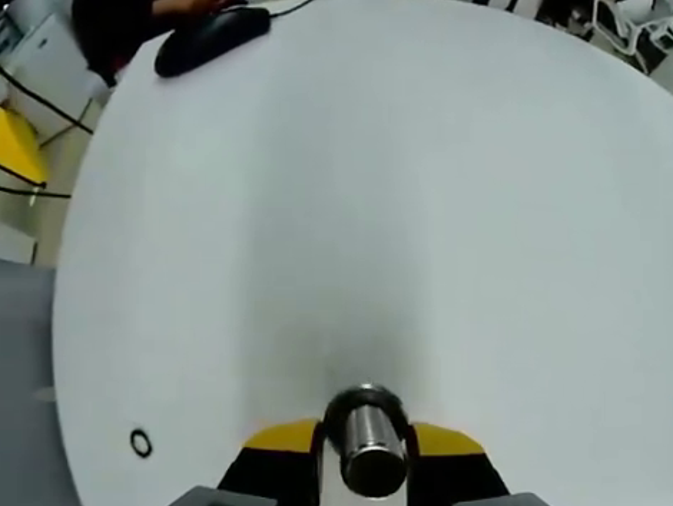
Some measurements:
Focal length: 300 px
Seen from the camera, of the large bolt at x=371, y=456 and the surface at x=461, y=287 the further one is the surface at x=461, y=287.
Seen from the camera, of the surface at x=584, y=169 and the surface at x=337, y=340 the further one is the surface at x=584, y=169.
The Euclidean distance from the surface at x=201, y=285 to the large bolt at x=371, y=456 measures 12 centimetres.
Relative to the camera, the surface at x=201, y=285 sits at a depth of 15 centimetres.
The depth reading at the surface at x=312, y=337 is 14 centimetres.
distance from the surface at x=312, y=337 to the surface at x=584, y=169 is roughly 22 centimetres
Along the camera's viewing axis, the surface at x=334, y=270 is 15 centimetres out.
